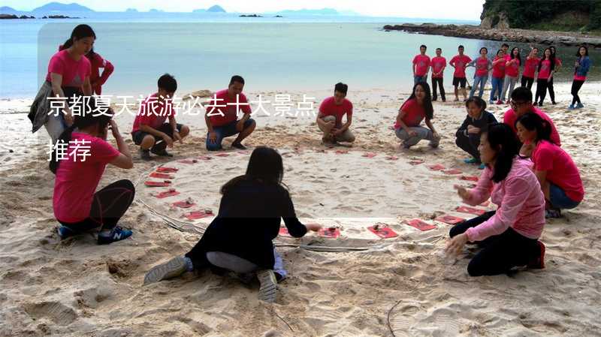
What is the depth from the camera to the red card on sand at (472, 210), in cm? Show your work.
Edges: (455, 207), (484, 212)
Actual span across the line of sight ≈ 27.6 cm
Span in the image = √((484 − 455)² + (212 − 207)²) = 29 px
Focal length ≈ 500 px
Distance = focal length × actual span ÷ span in the image = 500 × 27.6 ÷ 29 = 475.9 cm
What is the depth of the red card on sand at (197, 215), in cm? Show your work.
Edges: (184, 216), (212, 212)
Actual span across the line of sight ≈ 25.3 cm
Span in the image = √((212 − 184)² + (216 − 212)²) = 28 px
Distance = focal length × actual span ÷ span in the image = 500 × 25.3 ÷ 28 = 451.8 cm
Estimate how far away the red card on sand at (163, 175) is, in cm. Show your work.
Edges: (149, 174), (174, 177)
Actual span across the line of sight ≈ 27.9 cm
Span in the image = √((174 − 149)² + (177 − 174)²) = 25 px
Distance = focal length × actual span ÷ span in the image = 500 × 27.9 ÷ 25 = 558.0 cm
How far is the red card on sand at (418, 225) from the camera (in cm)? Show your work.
Edges: (404, 221), (435, 227)
Actual span across the line of sight ≈ 27.3 cm
Span in the image = √((435 − 404)² + (227 − 221)²) = 32 px
Distance = focal length × actual span ÷ span in the image = 500 × 27.3 ÷ 32 = 426.6 cm
